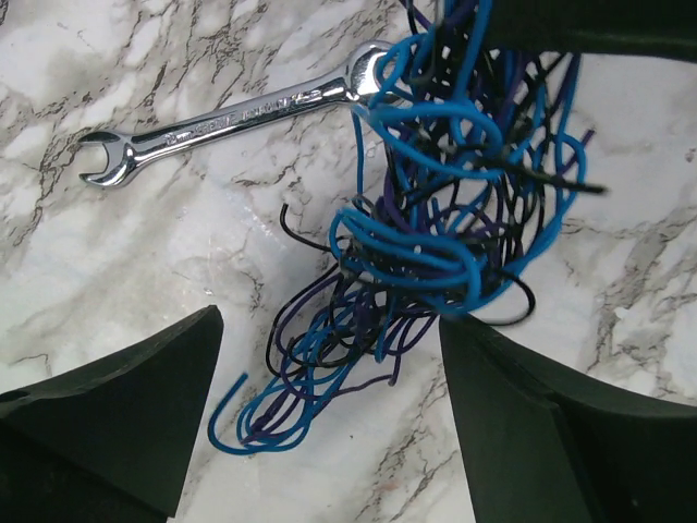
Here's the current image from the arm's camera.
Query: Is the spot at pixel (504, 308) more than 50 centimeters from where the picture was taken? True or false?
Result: False.
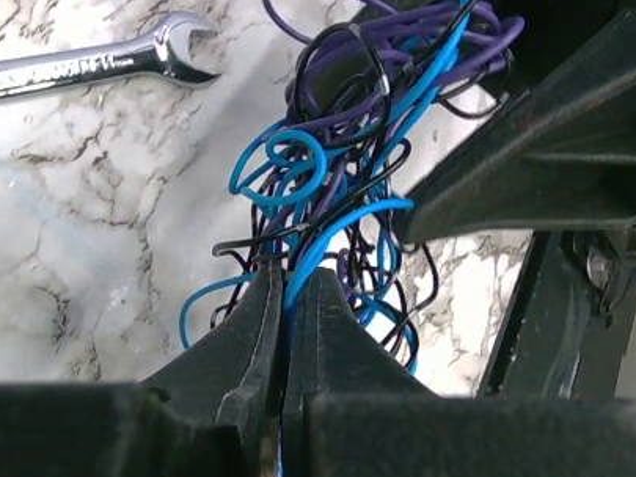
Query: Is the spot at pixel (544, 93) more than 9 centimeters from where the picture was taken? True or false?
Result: True.
